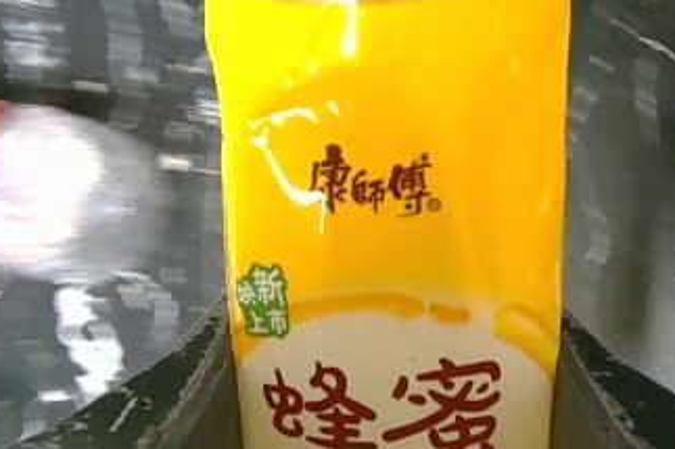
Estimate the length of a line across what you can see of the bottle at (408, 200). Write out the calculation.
True size ≈ 4.4 cm
Edge pixels: (224, 200), (563, 200)
Apparent size = 563 - 224 = 339 px
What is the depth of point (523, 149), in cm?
9.9
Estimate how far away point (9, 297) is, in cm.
37.6
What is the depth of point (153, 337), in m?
0.346
